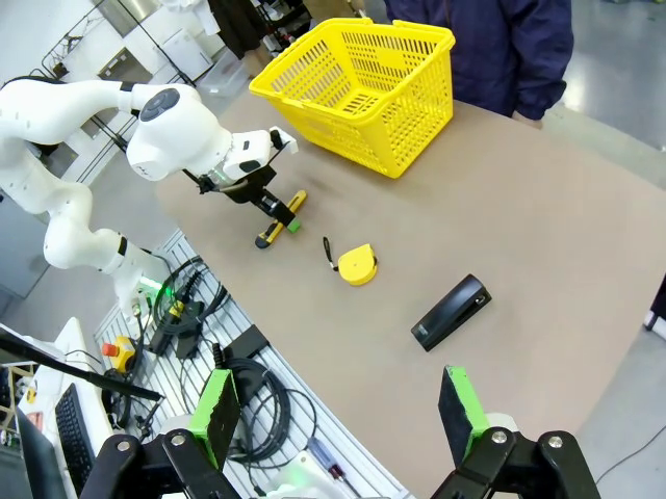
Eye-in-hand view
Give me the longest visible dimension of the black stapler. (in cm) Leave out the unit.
11.2
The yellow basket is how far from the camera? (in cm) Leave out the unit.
81.4
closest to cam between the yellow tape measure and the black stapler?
black stapler
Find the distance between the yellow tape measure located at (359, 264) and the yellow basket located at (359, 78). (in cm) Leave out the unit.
48.5
